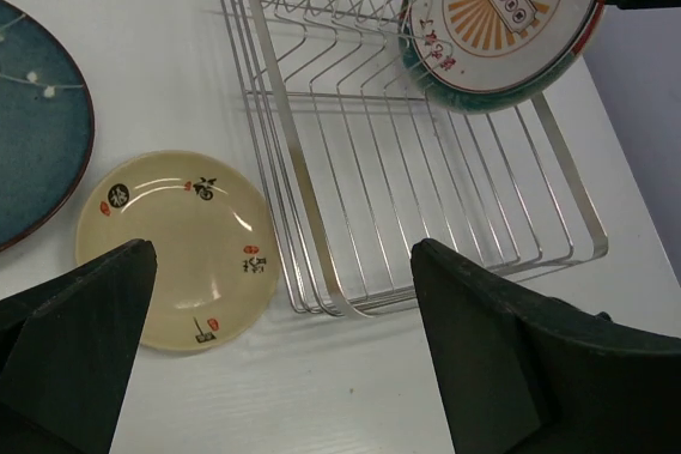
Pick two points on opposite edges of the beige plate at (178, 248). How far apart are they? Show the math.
Real size ≈ 15.3 cm
Edges: (118, 166), (248, 327)
Size in pixels = √((248 − 118)² + (327 − 166)²) = 207 px
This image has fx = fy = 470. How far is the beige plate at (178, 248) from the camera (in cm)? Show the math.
Depth = focal length × real size / size in pixels = 470 × 15.3 / 207 = 34.7 cm
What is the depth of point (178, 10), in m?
0.435
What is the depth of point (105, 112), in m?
0.366
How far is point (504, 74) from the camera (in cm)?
43.5
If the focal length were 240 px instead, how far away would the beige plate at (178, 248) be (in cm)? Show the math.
Depth = focal length × real size / size in pixels = 240 × 15.3 / 207 = 17.7 cm
